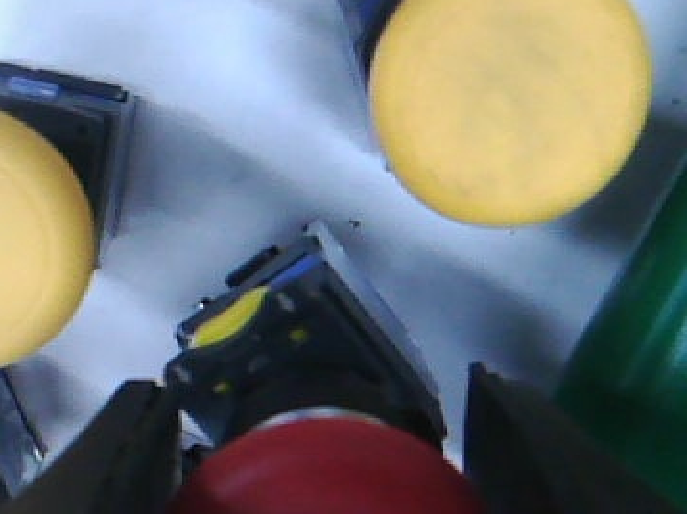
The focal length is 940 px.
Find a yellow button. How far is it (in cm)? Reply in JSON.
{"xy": [513, 64], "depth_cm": 12.6}
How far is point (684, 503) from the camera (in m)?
0.151
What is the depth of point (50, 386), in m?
0.211
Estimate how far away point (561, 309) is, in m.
0.216
